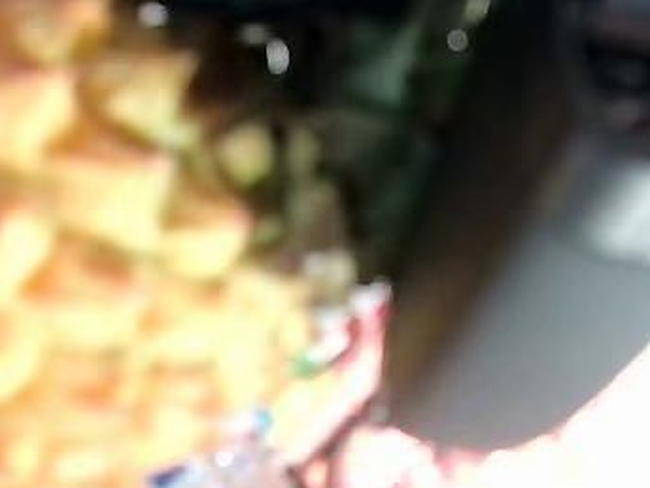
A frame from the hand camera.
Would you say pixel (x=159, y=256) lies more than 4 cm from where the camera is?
yes
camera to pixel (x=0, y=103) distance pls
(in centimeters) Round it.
Pixel (x=0, y=103) sits about 7 cm away.
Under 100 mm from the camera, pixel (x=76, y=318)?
yes
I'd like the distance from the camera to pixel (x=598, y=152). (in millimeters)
46 mm.
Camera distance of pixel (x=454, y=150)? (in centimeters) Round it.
6 cm or so.
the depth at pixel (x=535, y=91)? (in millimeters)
It's about 51 mm away.
